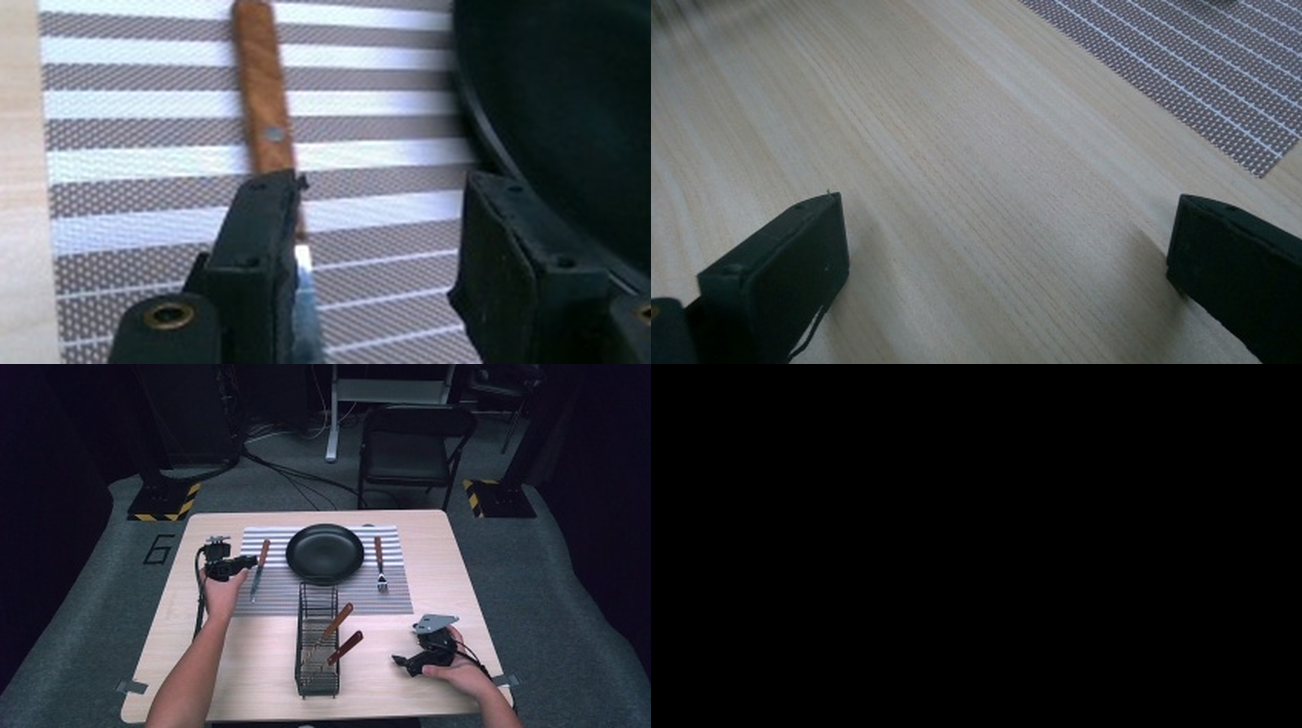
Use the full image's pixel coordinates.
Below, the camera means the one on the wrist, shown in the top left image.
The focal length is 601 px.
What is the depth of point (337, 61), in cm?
23.1
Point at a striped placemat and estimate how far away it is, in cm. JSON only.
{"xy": [120, 14], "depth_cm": 20.9}
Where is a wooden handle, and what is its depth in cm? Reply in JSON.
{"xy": [263, 89], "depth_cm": 20.8}
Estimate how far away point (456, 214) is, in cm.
21.1
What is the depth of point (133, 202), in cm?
17.5
